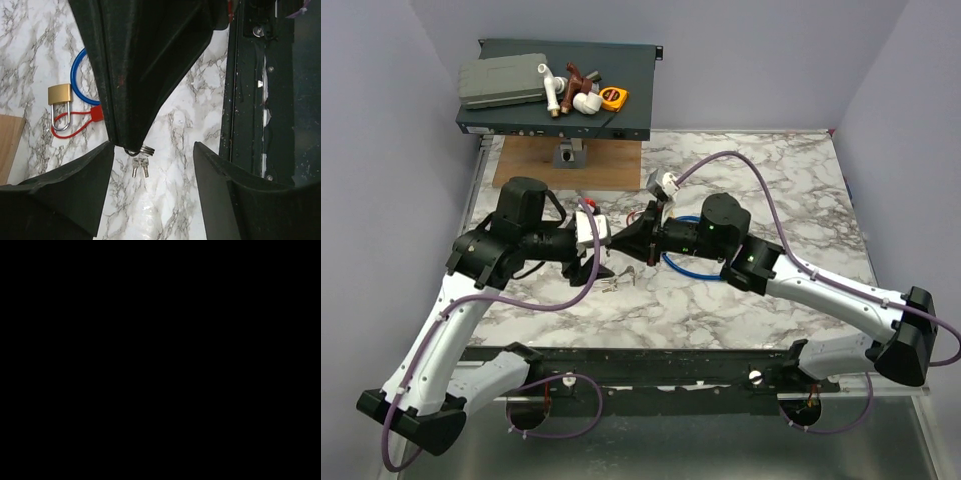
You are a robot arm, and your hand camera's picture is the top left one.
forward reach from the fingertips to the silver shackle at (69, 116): 22.4 centimeters
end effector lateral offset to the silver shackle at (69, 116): left: 21.0 centimeters
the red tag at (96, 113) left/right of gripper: left
